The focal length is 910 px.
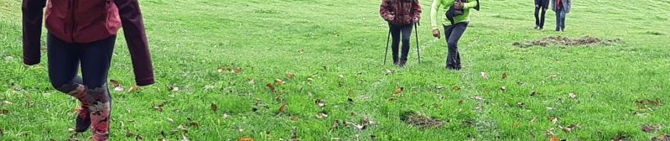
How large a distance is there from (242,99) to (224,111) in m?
0.49

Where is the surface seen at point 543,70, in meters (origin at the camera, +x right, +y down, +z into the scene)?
(3.39, -0.01, 14.45)

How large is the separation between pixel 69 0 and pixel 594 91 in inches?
287

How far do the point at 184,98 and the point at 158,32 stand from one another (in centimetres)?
1210

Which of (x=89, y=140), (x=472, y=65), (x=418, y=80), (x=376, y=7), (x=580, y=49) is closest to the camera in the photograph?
(x=89, y=140)

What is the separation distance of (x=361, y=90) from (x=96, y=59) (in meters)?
4.79

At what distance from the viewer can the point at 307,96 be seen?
10.3m

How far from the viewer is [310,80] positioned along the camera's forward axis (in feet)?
38.1

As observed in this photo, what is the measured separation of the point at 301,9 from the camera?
102 ft

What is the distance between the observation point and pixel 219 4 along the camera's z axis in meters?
30.7

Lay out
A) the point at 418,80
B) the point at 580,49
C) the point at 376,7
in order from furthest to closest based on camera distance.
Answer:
the point at 376,7
the point at 580,49
the point at 418,80

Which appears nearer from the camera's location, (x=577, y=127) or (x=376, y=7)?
(x=577, y=127)

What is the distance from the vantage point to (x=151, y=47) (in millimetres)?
15697

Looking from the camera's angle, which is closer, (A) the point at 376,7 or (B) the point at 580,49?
(B) the point at 580,49

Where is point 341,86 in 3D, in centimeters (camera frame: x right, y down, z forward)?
(10, 19, 1134)

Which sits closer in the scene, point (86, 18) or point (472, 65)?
point (86, 18)

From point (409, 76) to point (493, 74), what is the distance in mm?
1969

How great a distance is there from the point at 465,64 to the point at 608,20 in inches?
840

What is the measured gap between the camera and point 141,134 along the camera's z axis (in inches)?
316

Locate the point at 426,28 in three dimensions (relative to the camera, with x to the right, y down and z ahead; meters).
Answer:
(2.46, -1.11, 24.16)

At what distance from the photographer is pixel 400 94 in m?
10.7

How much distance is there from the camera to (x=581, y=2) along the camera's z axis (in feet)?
148

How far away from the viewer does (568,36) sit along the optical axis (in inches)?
881
